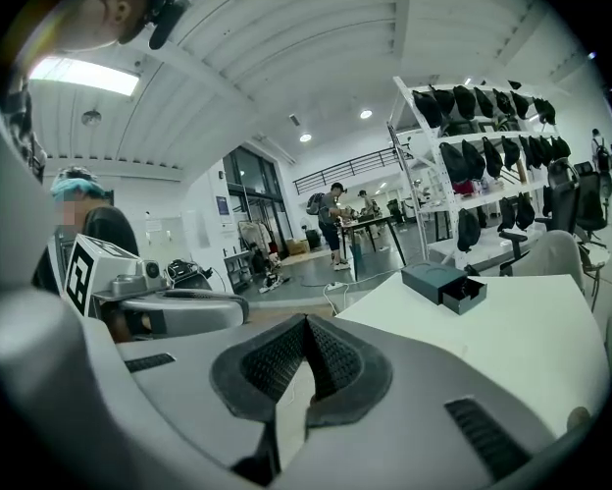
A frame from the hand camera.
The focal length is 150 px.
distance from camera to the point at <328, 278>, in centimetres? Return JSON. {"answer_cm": 235.4}
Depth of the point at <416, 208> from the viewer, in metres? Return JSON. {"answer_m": 1.204}
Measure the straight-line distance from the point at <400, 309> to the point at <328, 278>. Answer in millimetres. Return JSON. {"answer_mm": 1930}
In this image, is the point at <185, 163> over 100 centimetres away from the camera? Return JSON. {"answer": true}
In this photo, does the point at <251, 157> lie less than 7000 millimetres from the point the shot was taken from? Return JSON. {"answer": true}
